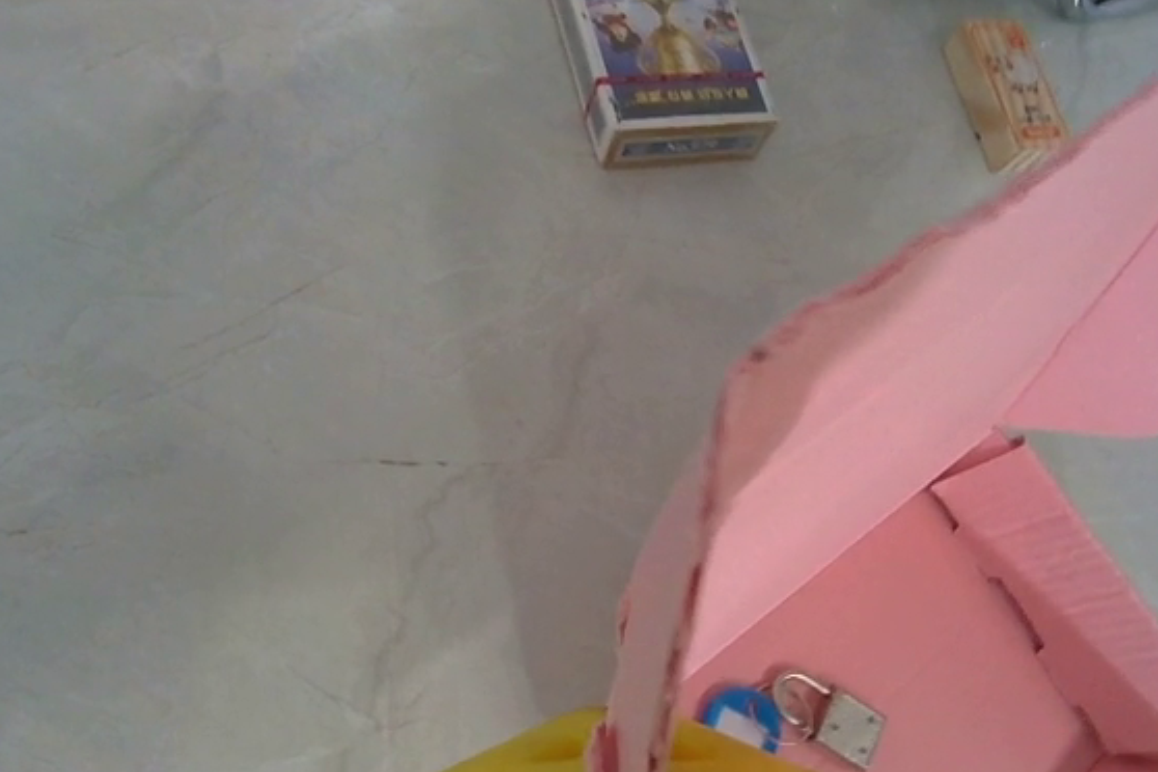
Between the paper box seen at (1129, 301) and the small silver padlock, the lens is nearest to the paper box.
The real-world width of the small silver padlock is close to 1.6 cm.
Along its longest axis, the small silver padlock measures 3.5 cm.
